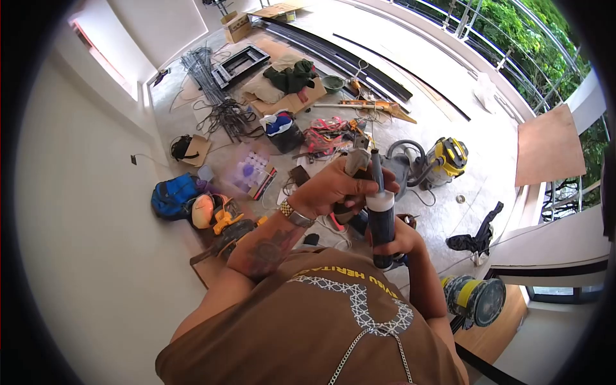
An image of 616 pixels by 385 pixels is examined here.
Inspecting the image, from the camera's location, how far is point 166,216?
117.9 cm

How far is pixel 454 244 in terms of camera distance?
1.32 m

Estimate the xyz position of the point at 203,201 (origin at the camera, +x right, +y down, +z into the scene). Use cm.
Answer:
(-86.1, 8.4, 133.5)

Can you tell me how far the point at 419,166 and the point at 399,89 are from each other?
0.97m

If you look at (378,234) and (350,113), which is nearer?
(378,234)

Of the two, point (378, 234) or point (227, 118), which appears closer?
point (378, 234)

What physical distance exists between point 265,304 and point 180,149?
6.868 feet

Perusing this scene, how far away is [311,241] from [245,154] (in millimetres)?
815

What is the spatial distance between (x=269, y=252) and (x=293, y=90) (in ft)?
4.72

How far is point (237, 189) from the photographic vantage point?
4.885ft

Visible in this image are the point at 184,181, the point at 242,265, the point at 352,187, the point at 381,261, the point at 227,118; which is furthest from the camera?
the point at 227,118

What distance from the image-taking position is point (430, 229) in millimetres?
1430

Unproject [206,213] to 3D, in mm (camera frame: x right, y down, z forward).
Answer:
(-850, 172, 1344)

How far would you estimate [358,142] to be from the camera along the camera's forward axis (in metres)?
0.28

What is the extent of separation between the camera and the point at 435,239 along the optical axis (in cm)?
139.9

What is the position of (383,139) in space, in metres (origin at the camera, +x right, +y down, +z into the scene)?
(0.606, -0.469, 1.663)

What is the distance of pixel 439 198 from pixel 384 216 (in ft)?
5.00

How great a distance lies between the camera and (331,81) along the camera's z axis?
1.76 metres

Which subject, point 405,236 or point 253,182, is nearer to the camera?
point 405,236

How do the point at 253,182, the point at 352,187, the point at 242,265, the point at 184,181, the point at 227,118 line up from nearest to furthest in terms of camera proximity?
the point at 352,187, the point at 242,265, the point at 253,182, the point at 184,181, the point at 227,118

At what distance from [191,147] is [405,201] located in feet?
6.92

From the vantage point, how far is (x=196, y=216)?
132.7 cm

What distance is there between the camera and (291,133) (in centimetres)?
157.7
